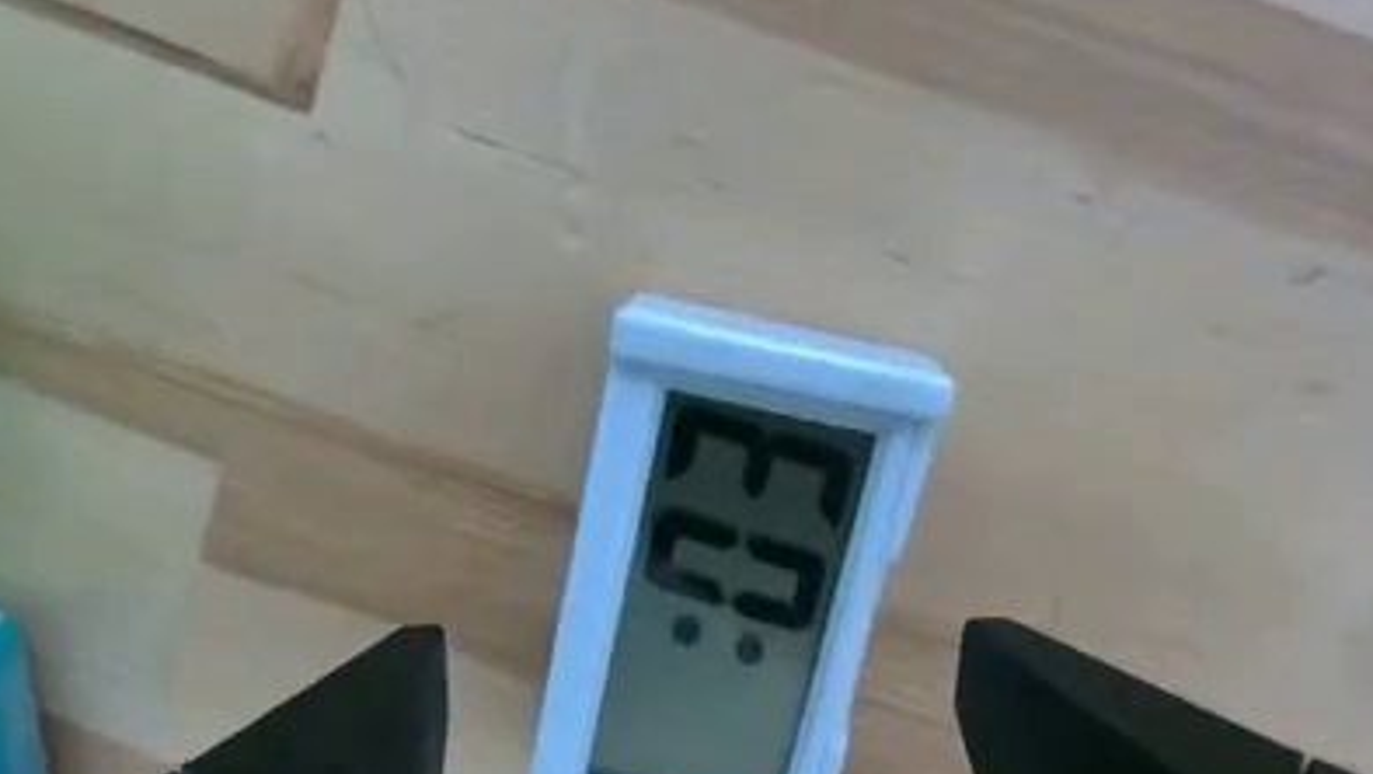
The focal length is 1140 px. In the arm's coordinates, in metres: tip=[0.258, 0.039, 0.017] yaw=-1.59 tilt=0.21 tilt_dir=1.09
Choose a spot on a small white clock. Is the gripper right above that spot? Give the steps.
Small white clock: pixel (775, 423)
Spot straight below the gripper: (748, 626)
Gap right in the image ≈ 0.002 m
Gap up in the image ≈ 0.023 m
Image right, in the arm's axes = (cos(yaw), sin(yaw)) = (cos(-1.59), sin(-1.59)) = (-0.019, -1.000)
Image up, in the arm's axes = (-sin(yaw), cos(yaw)) = (1.000, -0.019)
Move = gap right · image right + gap up · image up = 0.002 · (-0.019, -1.000) + 0.023 · (1.000, -0.019) = (0.023, -0.002) m
Target = tip + move = (0.258, 0.039) + (0.023, -0.002) = (0.281, 0.037) m
Length of the move = √(0.023² + (-0.002)²) = 0.023 m
Lined up (within 0.02 m)? 0.023 ≥ 0.02, so no
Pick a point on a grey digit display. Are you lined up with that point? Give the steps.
Grey digit display: pixel (750, 503)
Spot straight below the gripper: (748, 626)
Gap right in the image ≈ 0.000 m
Gap up in the image ≈ 0.014 m
Image right, in the arm's axes = (cos(yaw), sin(yaw)) = (cos(-1.59), sin(-1.59)) = (-0.019, -1.000)
Image up, in the arm's axes = (-sin(yaw), cos(yaw)) = (1.000, -0.019)
Move = gap right · image right + gap up · image up = 0.000 · (-0.019, -1.000) + 0.014 · (1.000, -0.019) = (0.014, 0.000) m
Target = tip + move = (0.258, 0.039) + (0.014, 0.000) = (0.272, 0.039) m
Length of the move = √(0.014² + 0.000²) = 0.014 m
Lined up (within 0.02 m)? 0.014 < 0.02, so yes
